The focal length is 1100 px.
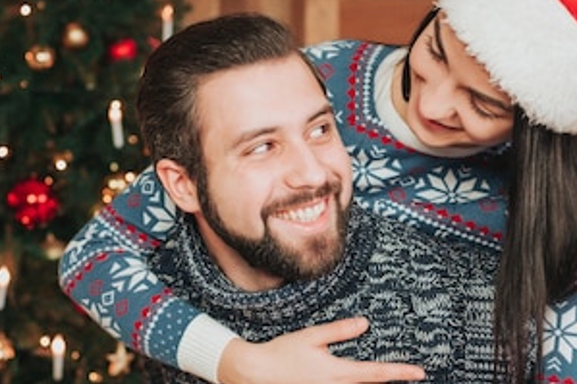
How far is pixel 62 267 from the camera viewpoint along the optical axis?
1.62 m

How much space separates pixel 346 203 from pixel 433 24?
0.31 m

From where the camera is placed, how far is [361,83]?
66.1 inches

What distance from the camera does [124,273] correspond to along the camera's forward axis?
153 centimetres

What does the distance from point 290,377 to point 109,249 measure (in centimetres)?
38

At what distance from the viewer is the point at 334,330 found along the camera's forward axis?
140 centimetres

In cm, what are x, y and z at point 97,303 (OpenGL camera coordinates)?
(-27, -16, -152)

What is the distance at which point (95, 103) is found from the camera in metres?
2.64

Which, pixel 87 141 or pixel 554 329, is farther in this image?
pixel 87 141

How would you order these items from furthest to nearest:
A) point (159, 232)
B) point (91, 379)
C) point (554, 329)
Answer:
point (91, 379)
point (159, 232)
point (554, 329)

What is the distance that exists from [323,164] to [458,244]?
275 millimetres

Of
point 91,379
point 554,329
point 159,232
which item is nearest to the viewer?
point 554,329

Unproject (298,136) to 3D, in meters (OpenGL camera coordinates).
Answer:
(0.01, 0.07, -1.42)

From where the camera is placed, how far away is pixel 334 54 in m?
1.75

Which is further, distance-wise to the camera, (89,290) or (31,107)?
(31,107)

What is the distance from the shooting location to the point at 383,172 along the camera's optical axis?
163 centimetres

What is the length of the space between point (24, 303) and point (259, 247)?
129 cm

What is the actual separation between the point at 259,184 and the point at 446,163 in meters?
0.33

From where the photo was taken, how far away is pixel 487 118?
4.90 feet

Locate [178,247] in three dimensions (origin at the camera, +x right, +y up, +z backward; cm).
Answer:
(-16, -8, -159)

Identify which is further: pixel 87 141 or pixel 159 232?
pixel 87 141

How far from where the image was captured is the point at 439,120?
1501 millimetres

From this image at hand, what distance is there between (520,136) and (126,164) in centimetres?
138
